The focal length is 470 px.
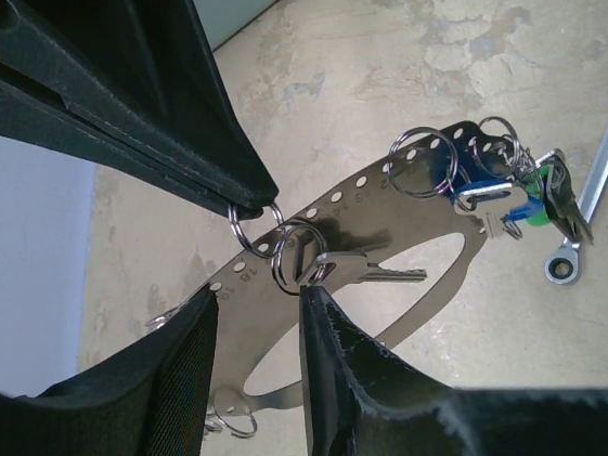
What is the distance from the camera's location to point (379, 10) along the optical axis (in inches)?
17.18

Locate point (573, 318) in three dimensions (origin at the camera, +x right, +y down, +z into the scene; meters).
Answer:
(0.161, 0.054, 0.282)

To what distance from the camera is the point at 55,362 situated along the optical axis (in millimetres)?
669

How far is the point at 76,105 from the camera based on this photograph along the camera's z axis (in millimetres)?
117

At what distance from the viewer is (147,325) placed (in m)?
0.56

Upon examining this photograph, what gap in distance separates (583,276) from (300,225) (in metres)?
0.21

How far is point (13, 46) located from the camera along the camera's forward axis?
107mm

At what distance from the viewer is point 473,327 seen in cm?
31.8

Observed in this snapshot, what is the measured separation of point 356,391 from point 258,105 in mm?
479

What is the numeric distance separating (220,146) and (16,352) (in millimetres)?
656

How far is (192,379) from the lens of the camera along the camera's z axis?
9.4 centimetres

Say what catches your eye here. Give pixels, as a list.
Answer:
- keyring (319, 272)

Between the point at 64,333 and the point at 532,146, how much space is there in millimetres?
671

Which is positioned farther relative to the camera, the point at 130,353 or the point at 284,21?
the point at 284,21

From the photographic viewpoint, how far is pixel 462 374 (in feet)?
1.03

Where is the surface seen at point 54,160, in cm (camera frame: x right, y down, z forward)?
(-41.1, -11.1, 74.7)

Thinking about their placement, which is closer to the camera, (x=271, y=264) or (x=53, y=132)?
(x=53, y=132)

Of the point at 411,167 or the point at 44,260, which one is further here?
the point at 44,260
